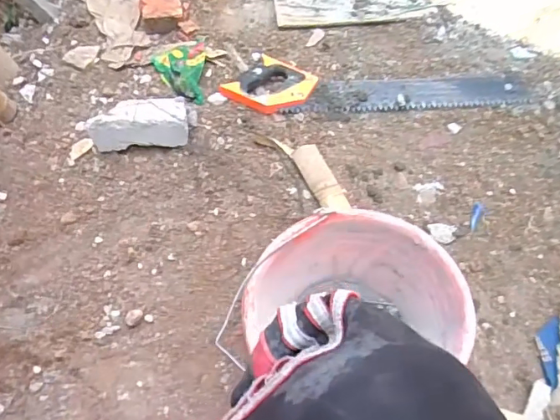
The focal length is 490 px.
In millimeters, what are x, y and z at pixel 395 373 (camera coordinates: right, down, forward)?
(45, 64, 192)

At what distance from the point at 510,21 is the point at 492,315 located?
1.963 ft

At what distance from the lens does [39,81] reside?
85.1 cm

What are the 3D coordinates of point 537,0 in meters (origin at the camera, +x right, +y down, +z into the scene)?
(0.524, -0.426, 1.001)

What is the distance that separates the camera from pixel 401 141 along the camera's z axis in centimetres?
81.5

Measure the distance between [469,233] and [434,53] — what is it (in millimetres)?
375

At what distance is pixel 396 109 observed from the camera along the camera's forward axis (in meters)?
0.849

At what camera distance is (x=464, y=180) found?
78.7 cm

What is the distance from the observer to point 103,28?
3.000 feet

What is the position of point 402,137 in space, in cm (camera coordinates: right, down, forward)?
(20.3, -12.0, 81.8)

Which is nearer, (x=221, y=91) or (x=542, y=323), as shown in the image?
(x=542, y=323)

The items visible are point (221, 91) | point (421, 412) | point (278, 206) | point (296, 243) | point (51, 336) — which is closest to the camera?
point (421, 412)

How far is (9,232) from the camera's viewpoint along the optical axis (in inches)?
28.24

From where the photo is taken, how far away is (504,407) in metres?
0.620

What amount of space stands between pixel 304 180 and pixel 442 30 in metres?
0.437

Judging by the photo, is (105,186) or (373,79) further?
(373,79)

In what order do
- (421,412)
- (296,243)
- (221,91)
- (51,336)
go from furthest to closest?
(221,91) → (51,336) → (296,243) → (421,412)

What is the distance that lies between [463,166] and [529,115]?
0.556 ft

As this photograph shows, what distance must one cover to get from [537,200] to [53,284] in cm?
74.0

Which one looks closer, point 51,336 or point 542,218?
point 51,336

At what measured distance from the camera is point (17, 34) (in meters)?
0.904

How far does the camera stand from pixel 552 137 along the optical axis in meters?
0.834

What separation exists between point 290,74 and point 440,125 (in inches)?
10.83
